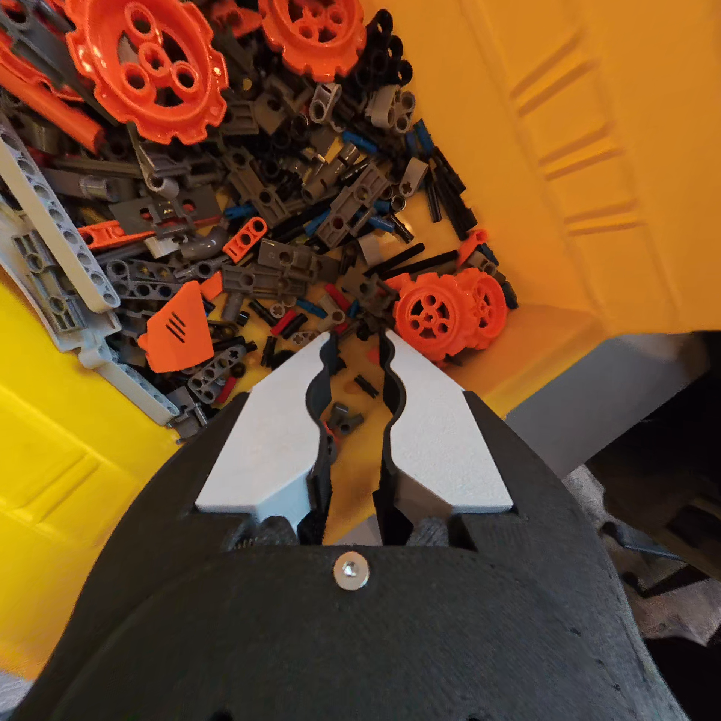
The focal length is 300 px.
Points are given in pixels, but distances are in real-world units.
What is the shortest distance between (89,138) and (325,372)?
0.385ft

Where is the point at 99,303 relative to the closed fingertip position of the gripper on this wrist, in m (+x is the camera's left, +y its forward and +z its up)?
(0.101, -0.035, 0.008)

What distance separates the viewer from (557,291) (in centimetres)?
14.4

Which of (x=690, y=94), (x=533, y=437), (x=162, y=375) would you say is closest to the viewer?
(x=690, y=94)

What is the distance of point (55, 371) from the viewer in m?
0.119

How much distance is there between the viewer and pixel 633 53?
2.82 inches

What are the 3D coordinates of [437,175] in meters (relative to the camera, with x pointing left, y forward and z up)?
(-0.037, 0.145, 0.088)

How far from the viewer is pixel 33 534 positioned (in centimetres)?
8.7

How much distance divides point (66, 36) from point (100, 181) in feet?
0.122

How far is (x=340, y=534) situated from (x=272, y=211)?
14.6 cm

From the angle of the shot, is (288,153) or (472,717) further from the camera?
(288,153)

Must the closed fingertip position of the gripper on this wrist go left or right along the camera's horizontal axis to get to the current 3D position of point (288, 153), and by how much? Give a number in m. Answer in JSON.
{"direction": "left", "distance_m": 0.030}

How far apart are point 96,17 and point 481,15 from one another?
0.108 m

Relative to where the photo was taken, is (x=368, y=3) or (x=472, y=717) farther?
(x=368, y=3)

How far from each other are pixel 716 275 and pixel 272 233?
0.512ft

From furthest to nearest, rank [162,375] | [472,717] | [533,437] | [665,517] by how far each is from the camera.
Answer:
1. [665,517]
2. [533,437]
3. [162,375]
4. [472,717]

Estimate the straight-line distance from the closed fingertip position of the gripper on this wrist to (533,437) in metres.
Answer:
0.150

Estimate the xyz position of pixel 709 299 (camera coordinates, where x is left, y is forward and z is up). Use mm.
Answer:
(-109, 94, 19)

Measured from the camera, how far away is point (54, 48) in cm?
8.7

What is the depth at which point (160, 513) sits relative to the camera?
63mm

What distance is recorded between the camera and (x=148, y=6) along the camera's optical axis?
0.284 feet

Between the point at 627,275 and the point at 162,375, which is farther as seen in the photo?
the point at 162,375

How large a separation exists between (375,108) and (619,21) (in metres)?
0.083

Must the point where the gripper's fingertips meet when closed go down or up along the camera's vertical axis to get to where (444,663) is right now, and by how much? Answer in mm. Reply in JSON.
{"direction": "down", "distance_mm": 55}

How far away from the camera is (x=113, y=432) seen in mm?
124

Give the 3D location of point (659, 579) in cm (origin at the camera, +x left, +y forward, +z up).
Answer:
(-138.6, 140.1, -101.7)

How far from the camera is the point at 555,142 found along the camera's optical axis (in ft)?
0.324
